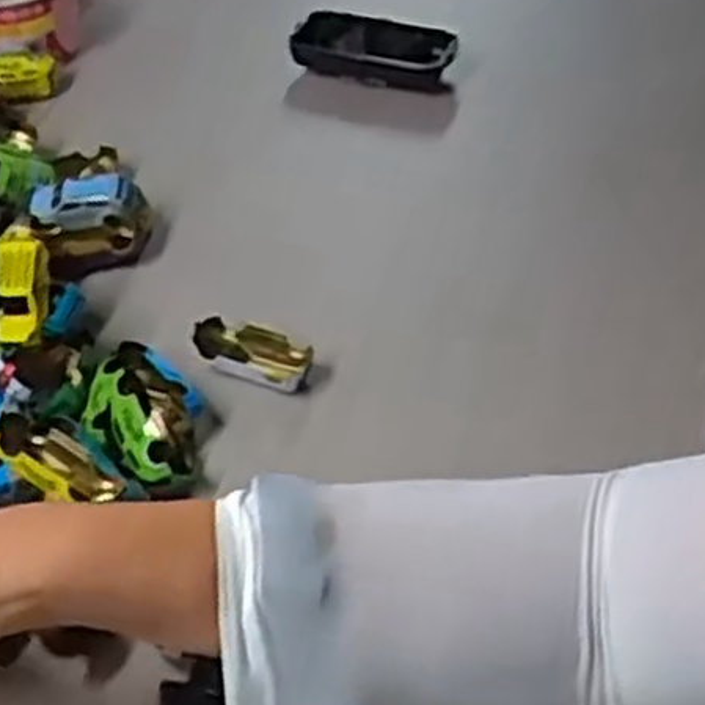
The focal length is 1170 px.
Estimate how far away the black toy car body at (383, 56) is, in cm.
78.4
